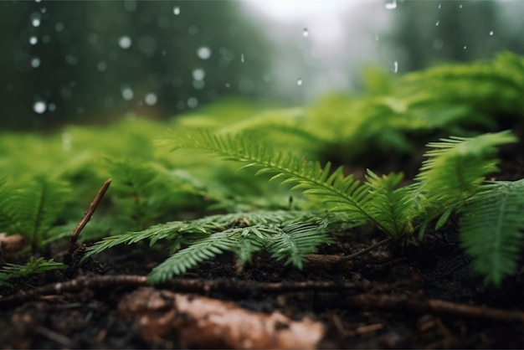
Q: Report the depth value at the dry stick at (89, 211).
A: 26.7 cm
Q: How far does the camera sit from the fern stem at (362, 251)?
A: 25.2 cm
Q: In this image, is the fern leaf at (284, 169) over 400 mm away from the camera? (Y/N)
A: N
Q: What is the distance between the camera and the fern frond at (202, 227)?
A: 26.7 cm
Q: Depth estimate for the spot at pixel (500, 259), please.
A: 19.3 cm
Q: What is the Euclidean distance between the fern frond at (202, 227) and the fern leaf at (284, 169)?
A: 5.7 cm
